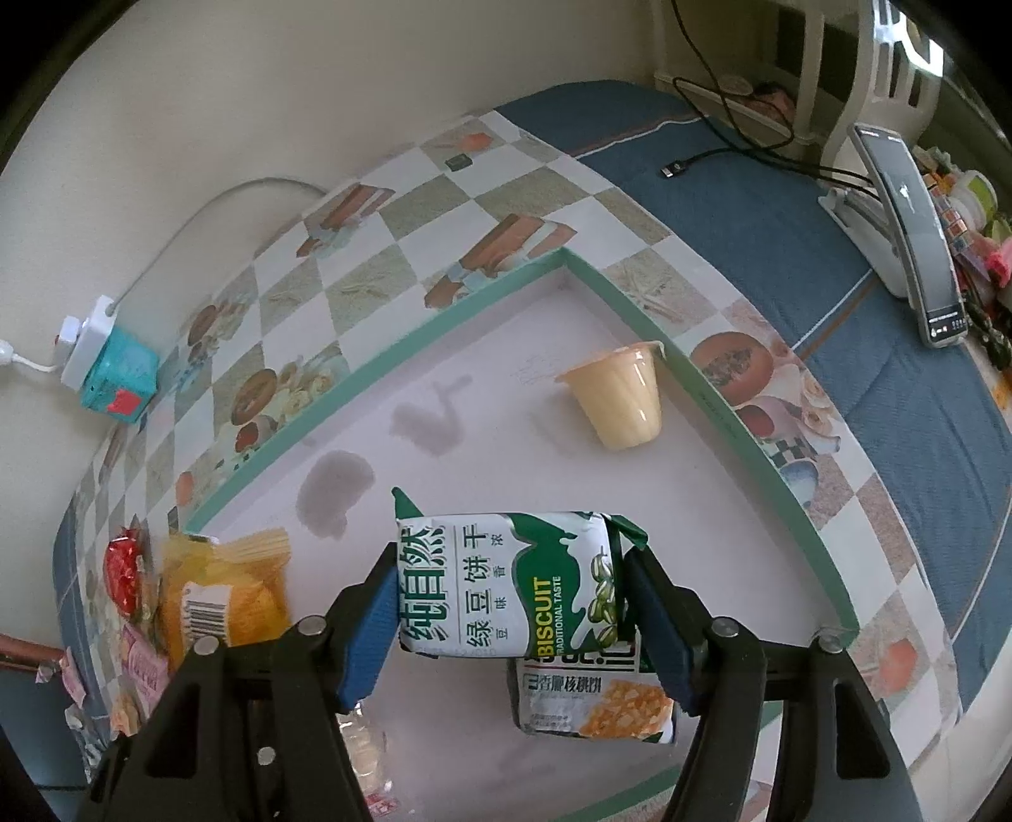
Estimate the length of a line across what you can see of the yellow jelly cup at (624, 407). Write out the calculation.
Actual size ≈ 3.9 cm
Opposite edges: (605, 353), (638, 445)
Size in the image = √((638 - 605)² + (445 - 353)²) = 98 px
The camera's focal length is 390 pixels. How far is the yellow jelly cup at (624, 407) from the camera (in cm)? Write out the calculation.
Depth = focal length · actual size / size in the image = 390 · 3.9 / 98 = 15.5 cm
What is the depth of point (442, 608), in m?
0.096
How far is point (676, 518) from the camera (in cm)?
15.4
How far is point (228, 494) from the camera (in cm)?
18.7
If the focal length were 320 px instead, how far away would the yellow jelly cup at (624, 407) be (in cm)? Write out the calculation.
Depth = focal length · actual size / size in the image = 320 · 3.9 / 98 = 12.7 cm
